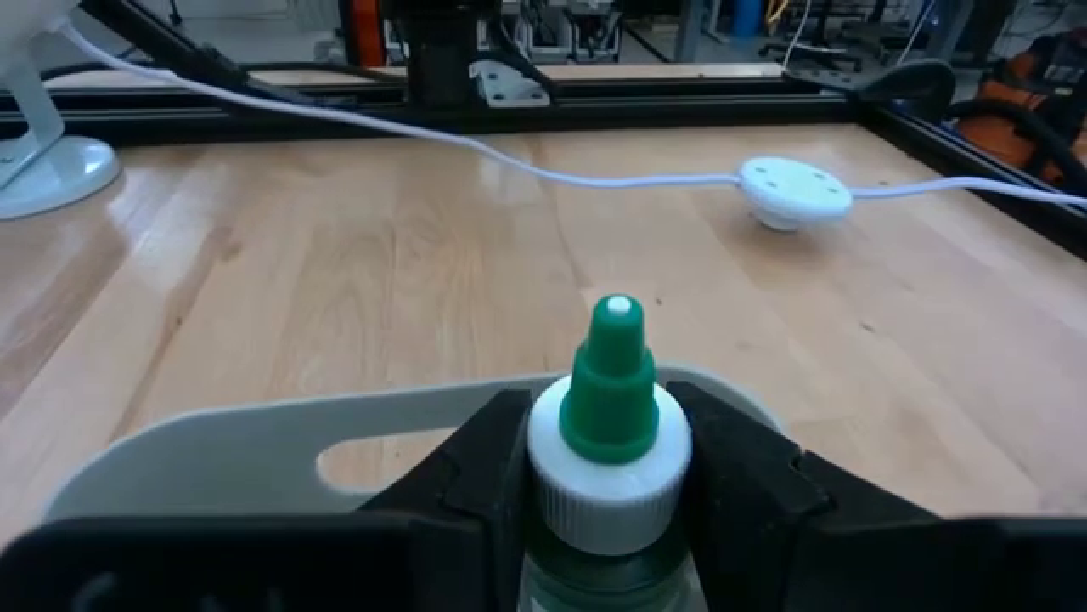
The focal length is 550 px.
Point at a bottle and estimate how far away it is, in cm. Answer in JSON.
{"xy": [608, 430], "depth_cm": 8.0}
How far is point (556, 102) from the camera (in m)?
0.436
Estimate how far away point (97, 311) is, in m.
0.257
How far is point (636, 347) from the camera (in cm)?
7.7
